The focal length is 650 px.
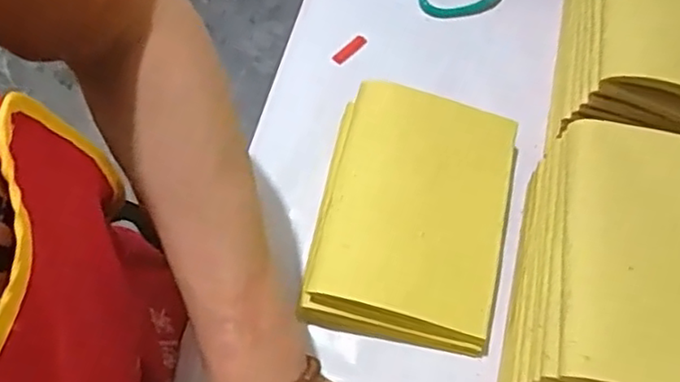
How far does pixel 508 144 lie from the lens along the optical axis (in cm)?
44.4

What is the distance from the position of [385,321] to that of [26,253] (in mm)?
255

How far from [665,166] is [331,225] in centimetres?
21.0

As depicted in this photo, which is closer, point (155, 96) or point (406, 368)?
point (155, 96)

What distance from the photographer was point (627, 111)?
41.3 cm

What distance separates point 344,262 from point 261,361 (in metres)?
0.107

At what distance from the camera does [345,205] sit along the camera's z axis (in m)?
0.417

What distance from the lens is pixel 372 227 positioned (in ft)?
1.367

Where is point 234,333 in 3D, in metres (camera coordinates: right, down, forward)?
(-0.050, 0.068, 0.310)

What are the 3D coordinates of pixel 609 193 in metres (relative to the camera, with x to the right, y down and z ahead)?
(0.174, 0.002, 0.418)

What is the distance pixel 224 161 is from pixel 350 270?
0.386 ft

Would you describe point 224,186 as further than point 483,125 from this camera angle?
No

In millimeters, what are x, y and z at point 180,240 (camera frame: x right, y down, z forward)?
(-77, 24, 312)

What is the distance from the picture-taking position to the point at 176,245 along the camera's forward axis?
312 millimetres

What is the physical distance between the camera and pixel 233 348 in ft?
1.015

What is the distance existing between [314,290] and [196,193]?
11.2 cm

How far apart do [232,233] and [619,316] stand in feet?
0.902

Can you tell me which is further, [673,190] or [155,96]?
[673,190]

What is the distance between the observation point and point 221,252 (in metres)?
0.316

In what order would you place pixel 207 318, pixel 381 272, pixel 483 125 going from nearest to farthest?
pixel 207 318
pixel 381 272
pixel 483 125

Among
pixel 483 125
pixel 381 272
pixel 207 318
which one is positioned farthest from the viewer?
pixel 483 125

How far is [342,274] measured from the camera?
0.398 m

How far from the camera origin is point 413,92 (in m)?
0.450
